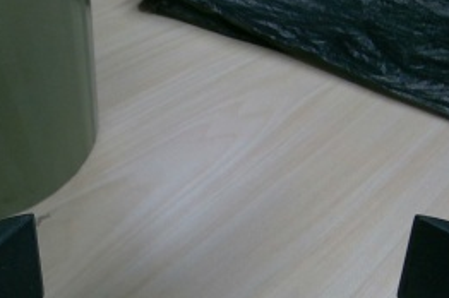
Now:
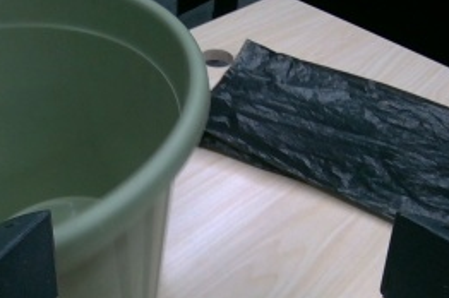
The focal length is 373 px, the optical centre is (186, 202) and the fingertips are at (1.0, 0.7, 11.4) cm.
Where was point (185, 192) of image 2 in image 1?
[133, 56]
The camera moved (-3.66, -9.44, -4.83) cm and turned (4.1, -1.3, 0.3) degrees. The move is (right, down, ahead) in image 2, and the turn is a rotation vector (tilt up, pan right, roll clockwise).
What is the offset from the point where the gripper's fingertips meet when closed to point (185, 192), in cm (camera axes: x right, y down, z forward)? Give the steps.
Match in image 1: (133, 56)
Lens distortion: small
With the camera's turn undone = (133, 56) rotated by (-4.1, 1.3, -0.3) degrees = (142, 87)
Disparity in y = 87 - 192 = -105 px
Pixels from centre = 87 - 202 = -115 px
Depth = (focal length * move down - pixels from centre * move ahead) / disparity = (373 * (-9.44) - (-115) * (-4.83)) / (-105) = (-3521.12 - 555.45) / (-105) = -4076.57 / (-105) = 38.8 cm
Right of the camera = (x - centre x) * depth / focal length = (185 - 186) * 38.8 / 373 = -0.1 cm
Down from the camera = (y - centre y) * depth / focal length = (192 - 202) * 38.8 / 373 = -1.0 cm
From the fingertips = (right, down, depth) - fingertips = (-0.1, -1.0, 38.8) - (1.0, 0.7, 11.4) = (-1.1, -1.7, 27.4) cm
Would the fingertips close on that exact spot? no
